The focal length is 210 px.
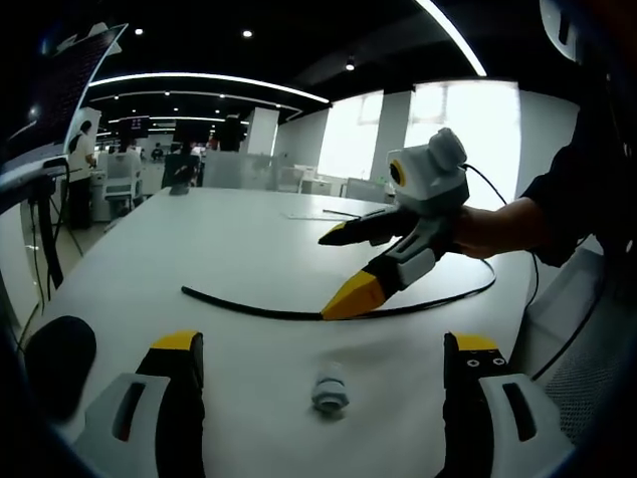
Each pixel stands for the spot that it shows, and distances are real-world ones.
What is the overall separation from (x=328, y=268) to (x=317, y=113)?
5.823 m

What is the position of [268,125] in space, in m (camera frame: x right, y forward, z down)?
(-1.619, 6.036, -3.680)

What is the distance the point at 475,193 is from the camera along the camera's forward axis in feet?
6.586

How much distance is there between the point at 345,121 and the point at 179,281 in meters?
4.804

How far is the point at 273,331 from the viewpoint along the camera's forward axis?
17.6cm

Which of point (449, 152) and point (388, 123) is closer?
point (449, 152)

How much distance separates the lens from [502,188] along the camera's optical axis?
5.504 feet

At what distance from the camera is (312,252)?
37.8 cm

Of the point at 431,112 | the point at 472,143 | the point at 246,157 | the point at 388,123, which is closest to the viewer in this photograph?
the point at 246,157

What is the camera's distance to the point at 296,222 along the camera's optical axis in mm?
562

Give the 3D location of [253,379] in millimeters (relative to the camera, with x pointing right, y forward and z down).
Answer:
(-47, 123, 100)

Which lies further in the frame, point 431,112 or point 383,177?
point 383,177

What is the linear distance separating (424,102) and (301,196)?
2.821 meters

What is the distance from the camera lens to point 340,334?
0.186 metres

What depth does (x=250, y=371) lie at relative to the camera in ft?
0.422

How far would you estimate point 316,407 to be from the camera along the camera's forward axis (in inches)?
4.20

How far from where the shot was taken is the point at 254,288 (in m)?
0.236

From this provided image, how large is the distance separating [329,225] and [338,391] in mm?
508

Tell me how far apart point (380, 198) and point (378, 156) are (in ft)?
3.532

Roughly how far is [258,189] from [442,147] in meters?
1.128

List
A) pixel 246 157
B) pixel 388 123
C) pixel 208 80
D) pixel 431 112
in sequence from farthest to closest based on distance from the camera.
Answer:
1. pixel 208 80
2. pixel 388 123
3. pixel 431 112
4. pixel 246 157

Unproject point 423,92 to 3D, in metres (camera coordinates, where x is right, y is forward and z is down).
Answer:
(1.615, 2.430, -2.286)

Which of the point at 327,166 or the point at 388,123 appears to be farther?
the point at 327,166
